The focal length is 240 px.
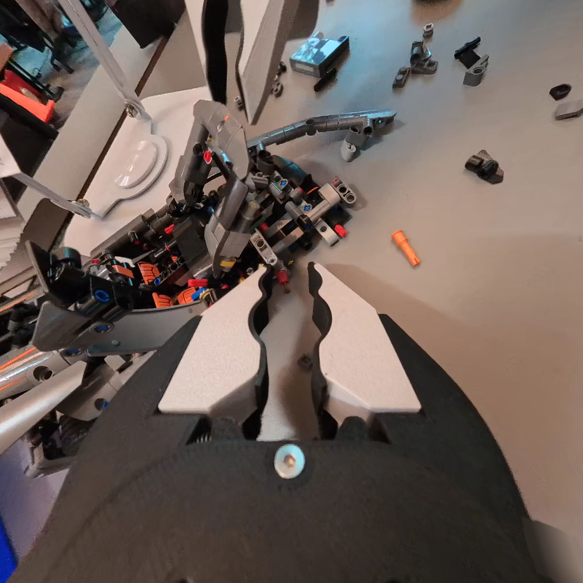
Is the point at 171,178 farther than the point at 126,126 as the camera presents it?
No

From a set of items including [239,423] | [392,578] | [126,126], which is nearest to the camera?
[392,578]

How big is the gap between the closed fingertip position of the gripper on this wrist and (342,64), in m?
0.208

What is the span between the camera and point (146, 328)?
12.4cm

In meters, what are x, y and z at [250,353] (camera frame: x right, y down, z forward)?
(-0.013, 0.020, 0.078)

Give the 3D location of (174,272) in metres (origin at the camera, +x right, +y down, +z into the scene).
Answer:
(-0.077, -0.012, 0.160)

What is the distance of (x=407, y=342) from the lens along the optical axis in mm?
82

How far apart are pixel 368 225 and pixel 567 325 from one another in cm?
11.2

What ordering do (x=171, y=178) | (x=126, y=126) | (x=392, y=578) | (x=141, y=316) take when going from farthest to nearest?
(x=126, y=126) > (x=171, y=178) > (x=141, y=316) > (x=392, y=578)

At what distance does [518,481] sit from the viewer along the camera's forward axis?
107 millimetres

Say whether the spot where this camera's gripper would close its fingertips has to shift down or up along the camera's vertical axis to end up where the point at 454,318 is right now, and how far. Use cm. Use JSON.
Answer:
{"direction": "down", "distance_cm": 3.0}

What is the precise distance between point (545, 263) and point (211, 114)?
0.185 m

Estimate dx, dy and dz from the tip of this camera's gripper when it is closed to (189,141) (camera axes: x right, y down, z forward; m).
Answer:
(-0.055, -0.066, -0.019)

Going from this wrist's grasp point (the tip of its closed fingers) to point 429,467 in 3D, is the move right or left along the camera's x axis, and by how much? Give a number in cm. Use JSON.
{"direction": "right", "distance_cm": 2.7}

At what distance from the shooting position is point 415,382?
2.70 inches

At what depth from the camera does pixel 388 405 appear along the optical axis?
6.3 centimetres

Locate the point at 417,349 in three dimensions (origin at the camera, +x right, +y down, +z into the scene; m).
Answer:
(0.041, 0.019, 0.079)

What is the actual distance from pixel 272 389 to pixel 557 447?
0.451ft

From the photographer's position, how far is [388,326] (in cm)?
8.8

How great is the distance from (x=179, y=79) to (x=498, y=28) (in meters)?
0.338

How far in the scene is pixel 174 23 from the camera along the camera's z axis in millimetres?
367

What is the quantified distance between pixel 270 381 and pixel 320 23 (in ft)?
1.135

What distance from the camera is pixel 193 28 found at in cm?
13.4

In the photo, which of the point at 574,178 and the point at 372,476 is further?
the point at 574,178

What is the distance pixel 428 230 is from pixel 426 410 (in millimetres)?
125

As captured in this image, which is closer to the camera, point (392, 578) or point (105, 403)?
point (392, 578)

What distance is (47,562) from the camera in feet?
0.133
